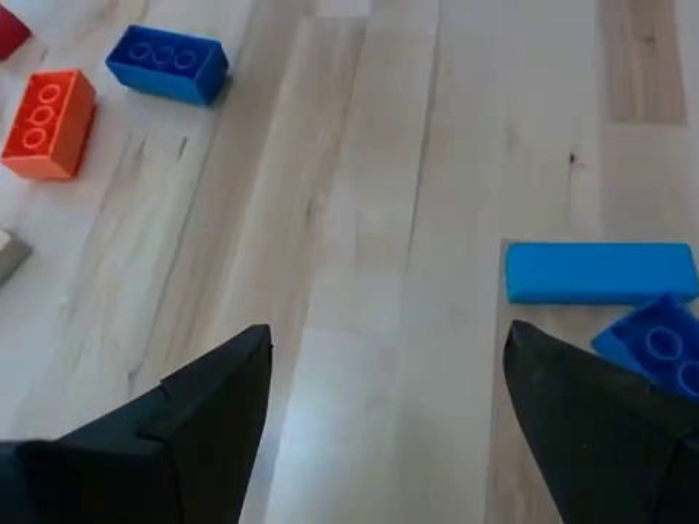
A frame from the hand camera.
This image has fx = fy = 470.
Operator: Were the blue brick at (x=660, y=342) and the blue block at (x=168, y=64) swapped, would the camera then see the blue block at (x=168, y=64) to the right or left of the blue brick at (x=660, y=342)?
[A] left [B] right
Robot: B
Operator: If one person said the blue block at (x=168, y=64) is left of the blue brick at (x=660, y=342) and another said the blue brick at (x=660, y=342) is left of the blue block at (x=168, y=64), which claim would be wrong, the first claim or the second claim?
[A] the first claim [B] the second claim
Robot: B
Operator: With one ping from a sonar on the camera, would it pick up the echo off the blue block at (x=168, y=64) after the one off the blue brick at (x=660, y=342)?
[A] yes [B] no
Robot: A
